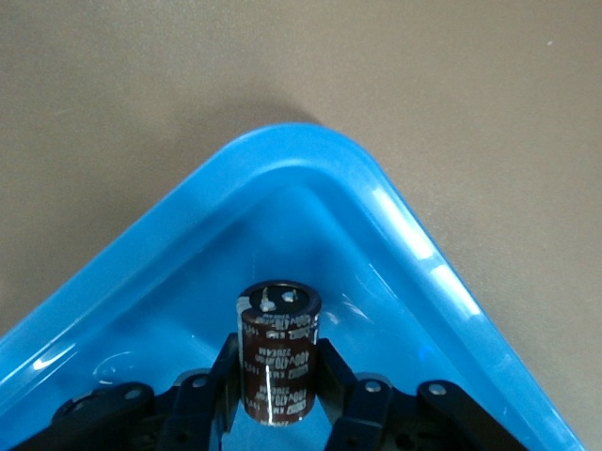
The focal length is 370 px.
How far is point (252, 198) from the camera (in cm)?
13.8
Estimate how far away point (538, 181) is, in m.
0.15
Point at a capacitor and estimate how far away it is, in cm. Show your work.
Location: (278, 310)
Edge pixels: (279, 281), (279, 426)
Size in pixels = 426 - 281 = 145 px
Actual size ~ 5.2 cm
Depth = focal length * actual size / size in pixels = 370 * 5.2 / 145 = 13.3 cm
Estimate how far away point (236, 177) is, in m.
0.12
